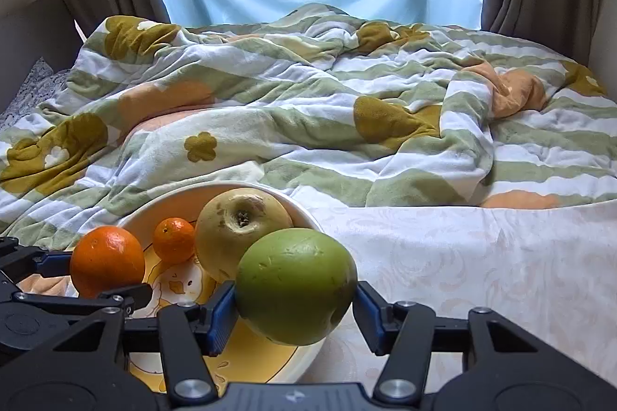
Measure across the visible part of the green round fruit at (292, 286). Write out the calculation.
Real size ~ 4.3 cm
Endpoints: (267, 337), (320, 232)
Size in the image = sqrt((320 - 267)**2 + (337 - 232)**2) = 118 px
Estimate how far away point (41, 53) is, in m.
1.002
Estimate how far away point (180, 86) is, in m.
0.743
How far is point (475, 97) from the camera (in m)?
0.607
